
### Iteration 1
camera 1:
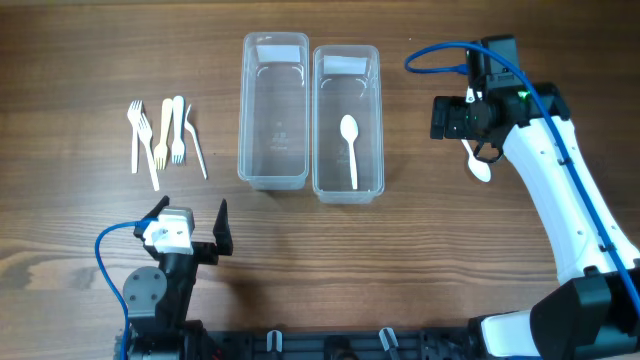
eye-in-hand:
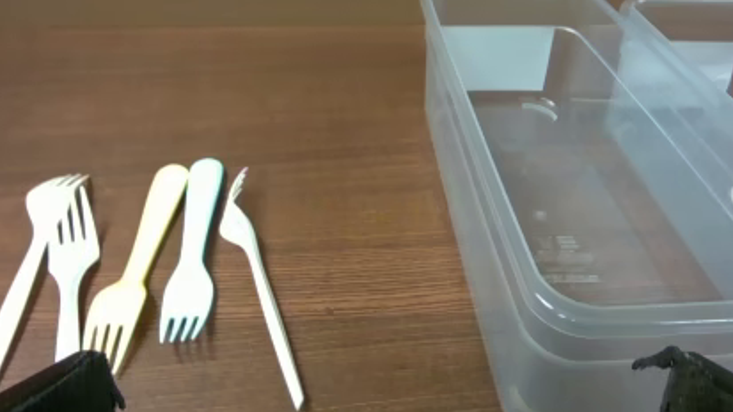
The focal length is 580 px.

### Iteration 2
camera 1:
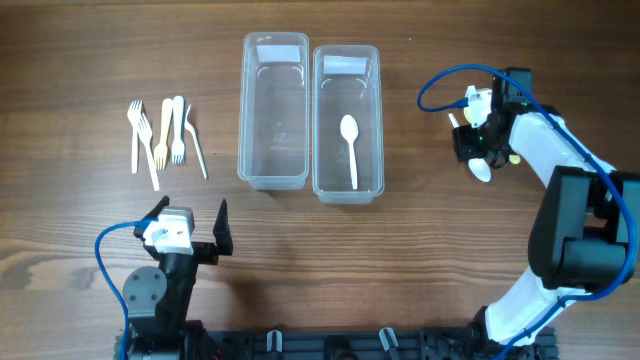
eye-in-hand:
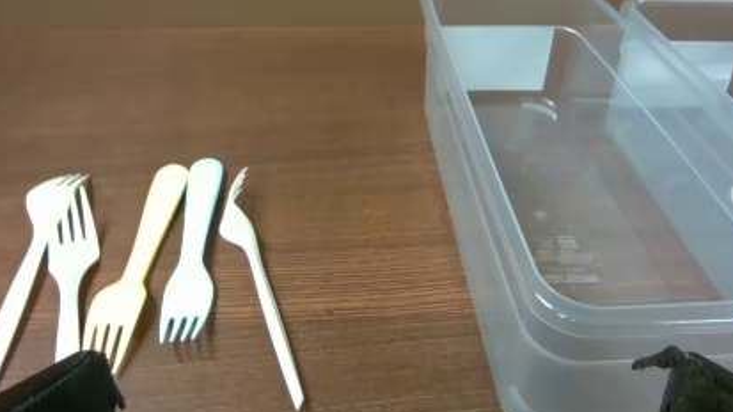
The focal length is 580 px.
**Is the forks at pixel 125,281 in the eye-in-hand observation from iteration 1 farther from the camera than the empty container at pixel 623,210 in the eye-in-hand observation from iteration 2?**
No.

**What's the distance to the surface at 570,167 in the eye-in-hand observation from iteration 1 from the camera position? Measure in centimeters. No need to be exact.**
41

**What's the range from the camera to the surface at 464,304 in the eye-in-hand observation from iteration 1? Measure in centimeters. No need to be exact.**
31

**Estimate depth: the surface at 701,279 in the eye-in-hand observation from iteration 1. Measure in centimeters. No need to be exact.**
33

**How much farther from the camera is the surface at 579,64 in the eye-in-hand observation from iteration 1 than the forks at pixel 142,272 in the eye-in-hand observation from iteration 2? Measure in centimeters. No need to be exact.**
11

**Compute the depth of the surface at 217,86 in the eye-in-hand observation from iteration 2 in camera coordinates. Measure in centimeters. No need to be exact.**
49

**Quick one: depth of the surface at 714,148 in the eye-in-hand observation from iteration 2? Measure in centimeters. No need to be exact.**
29

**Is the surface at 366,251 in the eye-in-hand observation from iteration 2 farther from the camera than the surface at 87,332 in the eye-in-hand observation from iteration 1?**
Yes.

